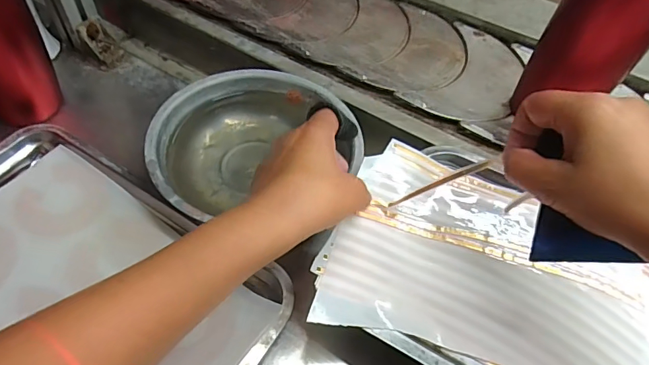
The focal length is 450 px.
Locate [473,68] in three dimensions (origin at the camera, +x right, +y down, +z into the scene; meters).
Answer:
(0.176, -0.138, 0.563)

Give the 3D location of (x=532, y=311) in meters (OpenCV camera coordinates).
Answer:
(0.154, 0.097, 0.351)

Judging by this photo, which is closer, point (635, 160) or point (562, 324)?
point (635, 160)

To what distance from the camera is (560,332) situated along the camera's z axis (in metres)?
0.344

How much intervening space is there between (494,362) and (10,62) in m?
0.517

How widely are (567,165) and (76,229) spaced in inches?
15.51

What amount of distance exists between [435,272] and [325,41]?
32.9cm

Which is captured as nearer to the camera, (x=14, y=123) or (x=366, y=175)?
(x=366, y=175)

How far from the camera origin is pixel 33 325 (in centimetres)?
21.4

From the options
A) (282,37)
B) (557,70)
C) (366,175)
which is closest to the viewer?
(366,175)

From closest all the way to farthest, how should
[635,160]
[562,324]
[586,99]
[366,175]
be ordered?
[635,160] → [586,99] → [562,324] → [366,175]

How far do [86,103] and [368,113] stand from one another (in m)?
0.350

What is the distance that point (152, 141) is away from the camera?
0.410 meters

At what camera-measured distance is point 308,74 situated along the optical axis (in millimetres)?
509

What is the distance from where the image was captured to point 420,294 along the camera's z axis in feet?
1.155

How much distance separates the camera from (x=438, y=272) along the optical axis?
0.364 m

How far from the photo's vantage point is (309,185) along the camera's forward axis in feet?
0.923

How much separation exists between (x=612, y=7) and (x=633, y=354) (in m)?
0.282

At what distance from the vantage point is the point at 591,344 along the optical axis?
0.341 meters

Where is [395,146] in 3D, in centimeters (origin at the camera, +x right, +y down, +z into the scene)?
(6.3, -3.3, 42.2)

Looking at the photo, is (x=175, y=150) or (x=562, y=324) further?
(x=175, y=150)

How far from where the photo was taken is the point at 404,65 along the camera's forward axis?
1.830ft
